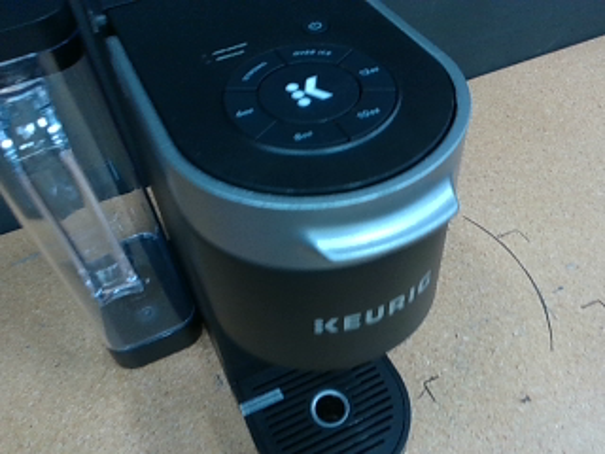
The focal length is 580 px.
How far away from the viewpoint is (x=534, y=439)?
433 millimetres

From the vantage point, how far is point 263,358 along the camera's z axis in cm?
26.7

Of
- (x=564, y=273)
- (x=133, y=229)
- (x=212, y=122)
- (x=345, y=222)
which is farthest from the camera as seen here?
(x=564, y=273)

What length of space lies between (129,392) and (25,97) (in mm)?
278

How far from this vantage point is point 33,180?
280 mm

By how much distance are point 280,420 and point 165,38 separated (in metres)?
0.283

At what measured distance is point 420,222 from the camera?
0.193 metres

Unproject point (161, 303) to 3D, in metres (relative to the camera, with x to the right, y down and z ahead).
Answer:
(-0.117, 0.060, 0.452)

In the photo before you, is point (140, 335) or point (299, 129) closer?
point (299, 129)

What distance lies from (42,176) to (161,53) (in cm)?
9.1

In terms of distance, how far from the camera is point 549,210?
0.582 m

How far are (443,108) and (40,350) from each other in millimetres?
433

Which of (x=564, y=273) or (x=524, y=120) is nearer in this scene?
(x=564, y=273)

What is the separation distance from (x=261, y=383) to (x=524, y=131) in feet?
1.391

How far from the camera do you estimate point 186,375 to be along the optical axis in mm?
482

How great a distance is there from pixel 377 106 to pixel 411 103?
0.50 inches

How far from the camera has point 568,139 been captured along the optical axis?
652mm

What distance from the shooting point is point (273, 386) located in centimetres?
43.9

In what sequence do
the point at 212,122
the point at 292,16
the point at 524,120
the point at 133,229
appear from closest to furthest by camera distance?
1. the point at 212,122
2. the point at 292,16
3. the point at 133,229
4. the point at 524,120

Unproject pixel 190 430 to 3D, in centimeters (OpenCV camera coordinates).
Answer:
(-9.4, 15.8, 45.1)

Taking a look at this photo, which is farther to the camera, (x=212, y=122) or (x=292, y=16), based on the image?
(x=292, y=16)

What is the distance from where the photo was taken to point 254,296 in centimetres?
23.1

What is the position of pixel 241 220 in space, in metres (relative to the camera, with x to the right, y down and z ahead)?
(-0.024, -0.002, 0.194)
